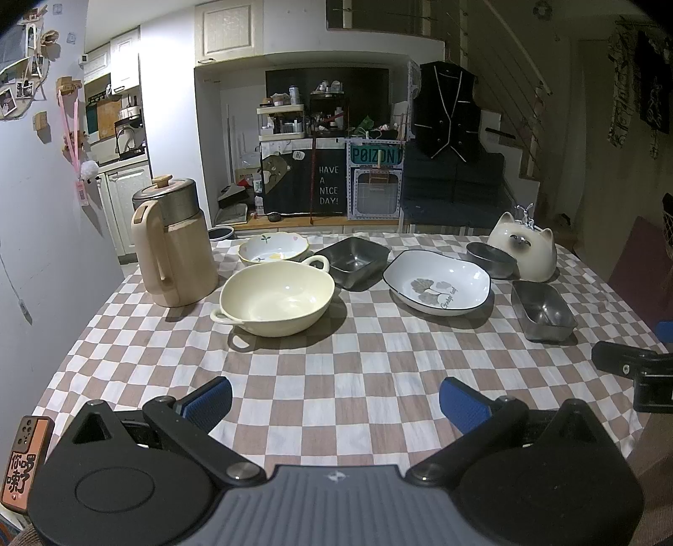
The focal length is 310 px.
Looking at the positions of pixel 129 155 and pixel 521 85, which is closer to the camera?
pixel 521 85

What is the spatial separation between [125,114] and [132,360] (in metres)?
2.32

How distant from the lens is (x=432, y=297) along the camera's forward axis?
540 millimetres

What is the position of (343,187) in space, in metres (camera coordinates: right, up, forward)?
(0.053, 0.853, 2.129)

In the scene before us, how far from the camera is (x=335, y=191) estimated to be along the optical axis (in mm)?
2151

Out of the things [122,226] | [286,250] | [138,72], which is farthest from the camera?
[122,226]

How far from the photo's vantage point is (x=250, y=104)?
6.783 ft

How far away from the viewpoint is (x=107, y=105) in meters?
1.82

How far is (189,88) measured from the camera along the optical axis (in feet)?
5.11

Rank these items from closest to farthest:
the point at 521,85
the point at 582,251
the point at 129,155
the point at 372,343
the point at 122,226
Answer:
the point at 372,343, the point at 521,85, the point at 129,155, the point at 122,226, the point at 582,251

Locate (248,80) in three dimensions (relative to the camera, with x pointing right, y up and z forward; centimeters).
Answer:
(-68.3, 179.0, 193.5)

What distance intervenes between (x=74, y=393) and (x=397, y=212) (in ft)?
7.21

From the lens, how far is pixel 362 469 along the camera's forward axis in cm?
6.1

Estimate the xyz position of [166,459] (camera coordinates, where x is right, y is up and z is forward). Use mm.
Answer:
(-38, -35, 58)

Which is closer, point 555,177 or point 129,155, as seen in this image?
point 129,155

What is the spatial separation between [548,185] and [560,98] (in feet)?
3.02

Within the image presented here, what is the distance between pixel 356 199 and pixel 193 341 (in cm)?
191.5

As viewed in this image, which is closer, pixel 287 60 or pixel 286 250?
pixel 286 250

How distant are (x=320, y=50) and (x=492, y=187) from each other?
1.54m

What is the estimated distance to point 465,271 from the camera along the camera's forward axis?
56.6 centimetres

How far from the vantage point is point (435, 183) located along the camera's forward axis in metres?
1.98

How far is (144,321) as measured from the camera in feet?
1.63

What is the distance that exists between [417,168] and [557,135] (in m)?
1.66
